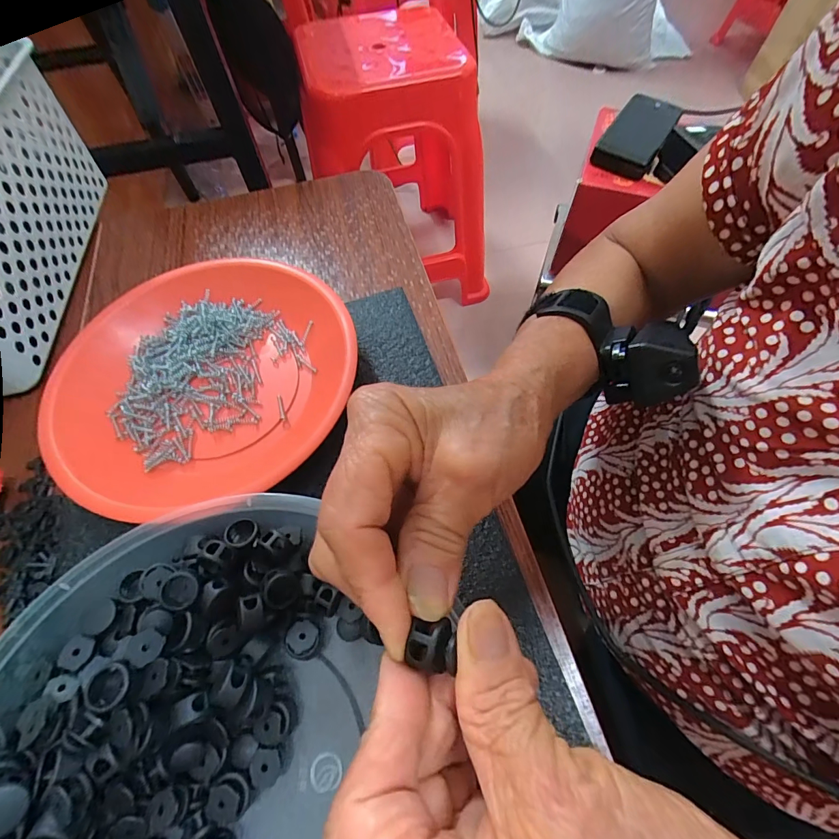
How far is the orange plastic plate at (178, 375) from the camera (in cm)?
26.8
